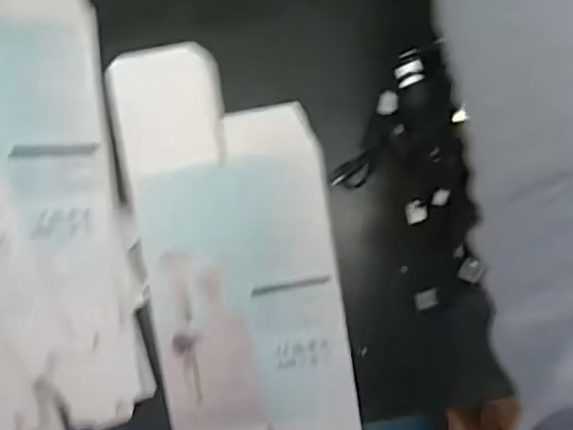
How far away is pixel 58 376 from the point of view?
0.328 meters

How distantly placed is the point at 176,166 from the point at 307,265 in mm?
99

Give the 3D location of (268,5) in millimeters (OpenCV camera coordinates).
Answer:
(-12, -126, 387)

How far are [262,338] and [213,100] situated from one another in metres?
0.148

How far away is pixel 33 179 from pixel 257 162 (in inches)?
5.17

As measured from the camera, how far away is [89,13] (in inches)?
14.93

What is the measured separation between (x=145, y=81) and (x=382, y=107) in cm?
14.7

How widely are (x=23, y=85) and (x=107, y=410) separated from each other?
197 mm

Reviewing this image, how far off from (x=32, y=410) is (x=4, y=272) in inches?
3.12

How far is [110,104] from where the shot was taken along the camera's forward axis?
0.369m

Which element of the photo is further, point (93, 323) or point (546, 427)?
point (93, 323)

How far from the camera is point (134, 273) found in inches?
14.27

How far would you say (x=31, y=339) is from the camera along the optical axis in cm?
32.6

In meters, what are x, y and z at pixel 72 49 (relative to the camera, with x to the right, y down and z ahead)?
(-0.130, -0.099, 0.373)

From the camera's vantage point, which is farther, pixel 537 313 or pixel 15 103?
pixel 15 103

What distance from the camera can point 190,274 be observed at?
14.55 inches

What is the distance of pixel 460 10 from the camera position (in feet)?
1.015

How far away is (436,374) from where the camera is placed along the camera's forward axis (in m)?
0.450

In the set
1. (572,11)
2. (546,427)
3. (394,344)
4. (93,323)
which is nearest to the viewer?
(546,427)

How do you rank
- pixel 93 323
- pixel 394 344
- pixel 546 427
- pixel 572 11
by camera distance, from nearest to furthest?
pixel 546 427 → pixel 572 11 → pixel 93 323 → pixel 394 344

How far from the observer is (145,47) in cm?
37.7

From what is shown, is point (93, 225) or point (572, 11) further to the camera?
point (93, 225)

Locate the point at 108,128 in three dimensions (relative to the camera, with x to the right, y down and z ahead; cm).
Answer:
(-10.8, -5.1, 36.7)
